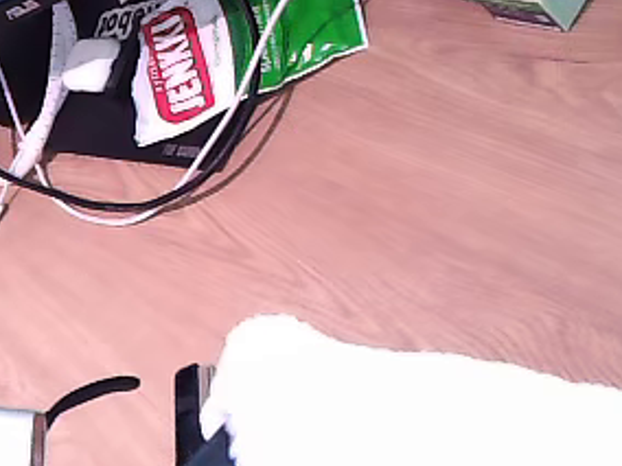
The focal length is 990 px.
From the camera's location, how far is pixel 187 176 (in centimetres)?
65.4

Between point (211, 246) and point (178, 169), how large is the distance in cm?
8.0

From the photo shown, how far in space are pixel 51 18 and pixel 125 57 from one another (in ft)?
0.372

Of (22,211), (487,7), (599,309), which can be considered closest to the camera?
(599,309)

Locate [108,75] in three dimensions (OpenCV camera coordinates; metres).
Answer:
(-0.154, -0.120, 0.748)

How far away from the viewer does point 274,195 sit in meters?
0.612

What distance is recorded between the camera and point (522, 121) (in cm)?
51.6

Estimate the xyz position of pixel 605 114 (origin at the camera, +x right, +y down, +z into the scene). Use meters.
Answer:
(0.140, -0.056, 0.485)

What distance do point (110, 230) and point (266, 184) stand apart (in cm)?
15.0

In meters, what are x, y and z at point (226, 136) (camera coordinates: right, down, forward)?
(-0.056, -0.064, 0.659)

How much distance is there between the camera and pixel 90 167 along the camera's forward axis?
2.495ft

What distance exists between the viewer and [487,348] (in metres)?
0.469

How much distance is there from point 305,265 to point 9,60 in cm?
39.7

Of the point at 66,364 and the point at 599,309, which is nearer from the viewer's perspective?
the point at 599,309

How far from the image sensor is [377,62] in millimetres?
604

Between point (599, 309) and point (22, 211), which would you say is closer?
point (599, 309)

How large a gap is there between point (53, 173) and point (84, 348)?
0.613ft

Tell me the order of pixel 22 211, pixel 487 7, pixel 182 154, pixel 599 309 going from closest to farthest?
pixel 599 309, pixel 487 7, pixel 182 154, pixel 22 211

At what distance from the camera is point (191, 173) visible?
25.71 inches

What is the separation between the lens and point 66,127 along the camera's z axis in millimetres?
784

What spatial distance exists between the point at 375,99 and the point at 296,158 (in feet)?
0.202

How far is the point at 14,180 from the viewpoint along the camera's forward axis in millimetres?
800

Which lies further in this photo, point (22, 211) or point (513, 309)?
point (22, 211)
